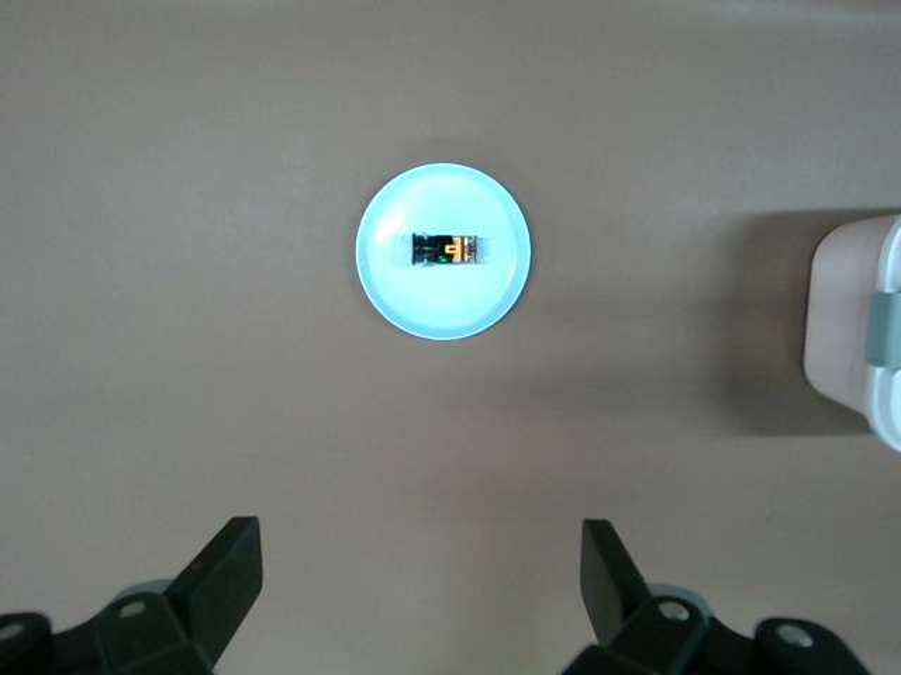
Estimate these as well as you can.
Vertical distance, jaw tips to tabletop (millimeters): 455
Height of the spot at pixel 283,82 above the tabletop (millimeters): 0
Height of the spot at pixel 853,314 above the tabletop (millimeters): 98
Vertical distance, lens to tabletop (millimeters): 607
